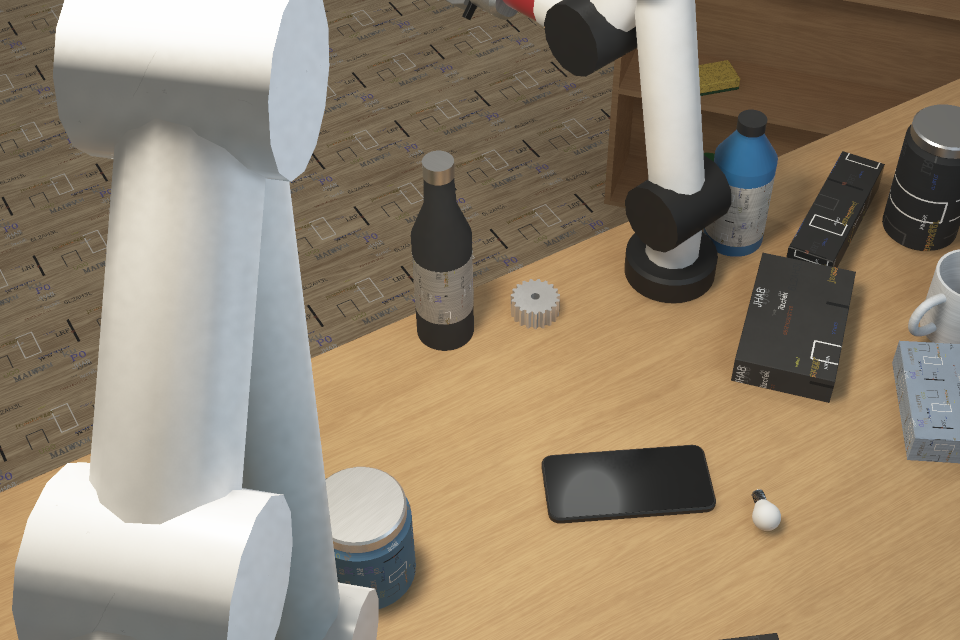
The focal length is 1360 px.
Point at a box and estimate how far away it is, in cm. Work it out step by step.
Position in the image: (794, 327)
Edges: (746, 317), (843, 337)
Apparent size = √((843 - 746)² + (337 - 317)²) = 99 px
Physical size ≈ 9.8 cm
Depth = focal length · physical size / apparent size = 1360 · 9.8 / 99 = 134.6 cm
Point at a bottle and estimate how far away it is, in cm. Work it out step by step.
Position in the image: (442, 260)
Edges: (412, 252), (471, 249)
Apparent size = √((471 - 412)² + (252 - 249)²) = 59 px
Physical size ≈ 5.7 cm
Depth = focal length · physical size / apparent size = 1360 · 5.7 / 59 = 131.4 cm
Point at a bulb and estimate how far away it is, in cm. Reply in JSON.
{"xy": [764, 512], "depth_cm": 124.1}
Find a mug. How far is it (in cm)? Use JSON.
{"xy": [940, 304], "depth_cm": 137.9}
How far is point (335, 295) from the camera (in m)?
2.738
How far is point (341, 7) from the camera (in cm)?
342.7
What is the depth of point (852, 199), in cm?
150.9
